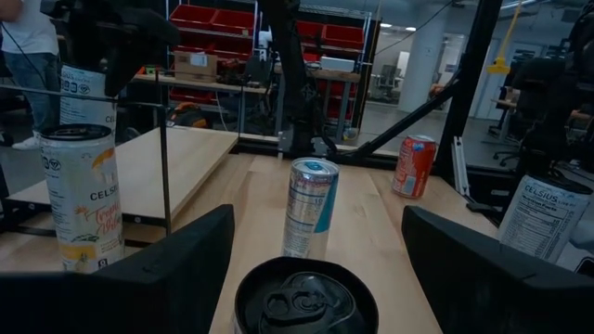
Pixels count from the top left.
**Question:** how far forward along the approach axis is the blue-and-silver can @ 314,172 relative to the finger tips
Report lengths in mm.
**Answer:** About 194 mm

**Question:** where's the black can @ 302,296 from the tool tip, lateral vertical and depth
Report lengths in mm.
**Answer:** 9 mm left, then 32 mm down, then 2 mm back

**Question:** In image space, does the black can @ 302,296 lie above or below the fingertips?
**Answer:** Below

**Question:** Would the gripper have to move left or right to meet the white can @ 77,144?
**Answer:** Left

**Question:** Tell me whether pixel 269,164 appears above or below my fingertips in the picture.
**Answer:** Above

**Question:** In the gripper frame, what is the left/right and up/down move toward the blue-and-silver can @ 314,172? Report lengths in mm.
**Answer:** 5 mm right, then 52 mm down

